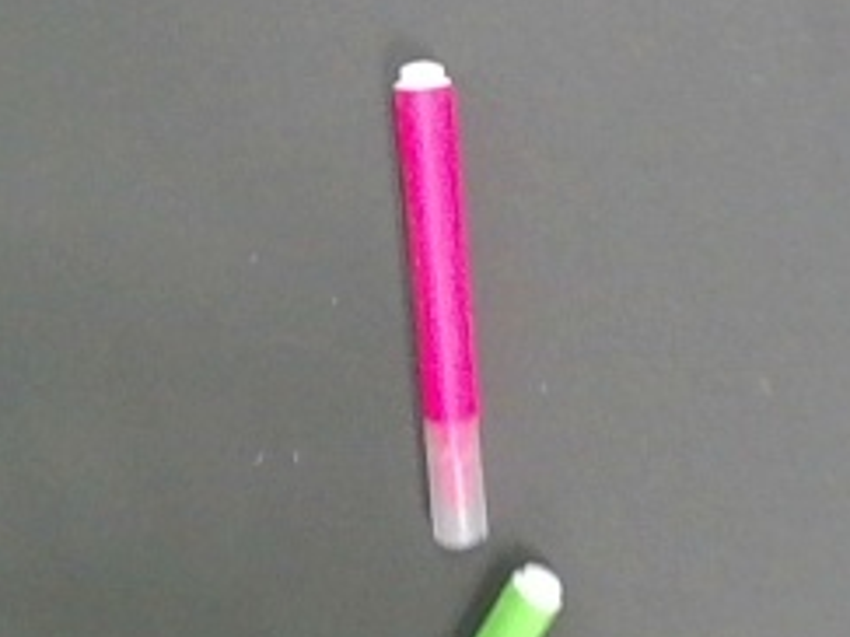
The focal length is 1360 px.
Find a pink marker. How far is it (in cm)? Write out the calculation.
Pixel: (425, 124)
Edge pixels: (421, 60), (465, 548)
Size in pixels = sqrt((465 - 421)^2 + (548 - 60)^2) = 490 px
True size: about 13.6 cm
Depth = focal length * true size / size in pixels = 1360 * 13.6 / 490 = 37.7 cm
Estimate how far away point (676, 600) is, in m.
0.385
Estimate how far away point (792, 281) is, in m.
0.369
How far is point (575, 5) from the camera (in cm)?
36.2
